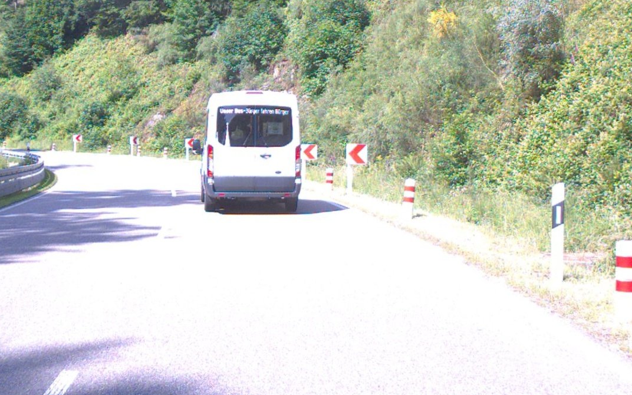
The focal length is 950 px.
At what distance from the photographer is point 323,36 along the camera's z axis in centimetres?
5915

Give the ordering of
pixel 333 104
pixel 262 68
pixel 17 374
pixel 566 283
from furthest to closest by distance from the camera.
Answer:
pixel 262 68 → pixel 333 104 → pixel 566 283 → pixel 17 374

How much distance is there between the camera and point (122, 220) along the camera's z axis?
18.1 m

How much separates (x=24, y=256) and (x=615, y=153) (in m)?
10.2

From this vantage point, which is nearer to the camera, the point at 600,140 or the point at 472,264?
the point at 472,264

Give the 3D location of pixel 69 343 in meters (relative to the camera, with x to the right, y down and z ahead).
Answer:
(-1.85, 1.04, 7.14)

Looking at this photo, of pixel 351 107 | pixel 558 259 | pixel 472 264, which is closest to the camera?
pixel 472 264

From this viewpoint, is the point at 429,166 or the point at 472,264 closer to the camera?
the point at 472,264

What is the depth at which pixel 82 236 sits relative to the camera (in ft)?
49.4

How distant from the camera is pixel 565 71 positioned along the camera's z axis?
22642 mm

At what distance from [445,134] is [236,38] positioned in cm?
4422

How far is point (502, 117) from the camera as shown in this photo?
2496cm

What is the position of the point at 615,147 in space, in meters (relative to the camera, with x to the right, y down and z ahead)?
(5.22, -0.85, 16.79)

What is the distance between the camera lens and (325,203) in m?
23.4

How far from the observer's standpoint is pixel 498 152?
2393 cm

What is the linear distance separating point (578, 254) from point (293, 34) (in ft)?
193

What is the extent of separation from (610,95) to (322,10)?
149 feet

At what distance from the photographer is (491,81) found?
27.2 metres

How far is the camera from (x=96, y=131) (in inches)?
3085

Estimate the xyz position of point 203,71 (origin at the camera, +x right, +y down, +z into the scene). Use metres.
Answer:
(-9.43, -10.09, 79.19)

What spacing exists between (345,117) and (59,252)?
2947 cm

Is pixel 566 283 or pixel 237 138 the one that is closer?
pixel 566 283

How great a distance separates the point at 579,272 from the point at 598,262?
92 centimetres
